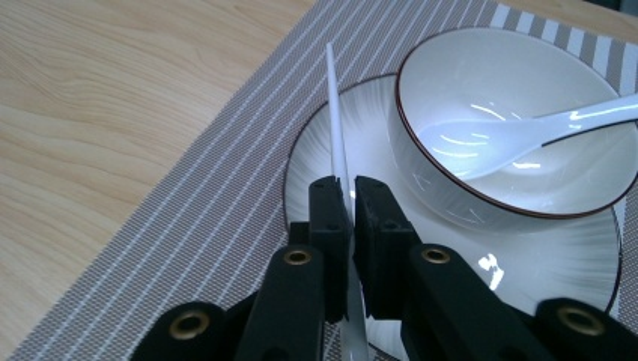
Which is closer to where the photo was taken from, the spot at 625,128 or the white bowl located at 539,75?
The spot at 625,128
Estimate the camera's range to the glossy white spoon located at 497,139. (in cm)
18.2 centimetres
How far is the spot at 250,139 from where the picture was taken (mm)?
229 millimetres
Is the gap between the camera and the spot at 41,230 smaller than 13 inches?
Yes
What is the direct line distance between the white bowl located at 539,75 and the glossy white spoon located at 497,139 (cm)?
4.2 centimetres
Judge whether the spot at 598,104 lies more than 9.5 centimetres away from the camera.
Yes
